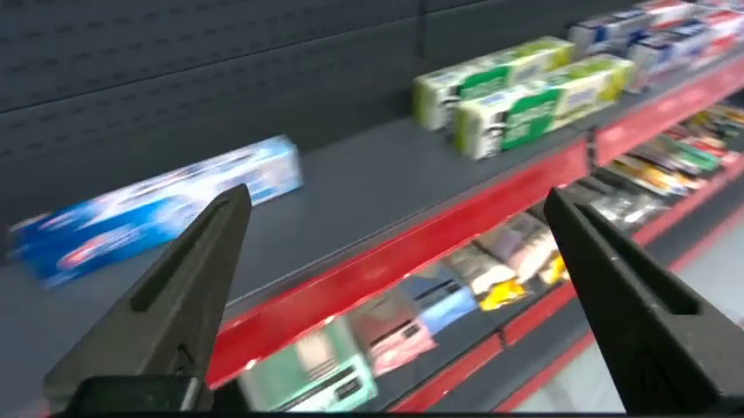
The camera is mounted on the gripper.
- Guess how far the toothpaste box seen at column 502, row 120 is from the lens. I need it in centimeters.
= 36.6
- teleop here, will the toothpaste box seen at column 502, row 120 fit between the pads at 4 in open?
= yep
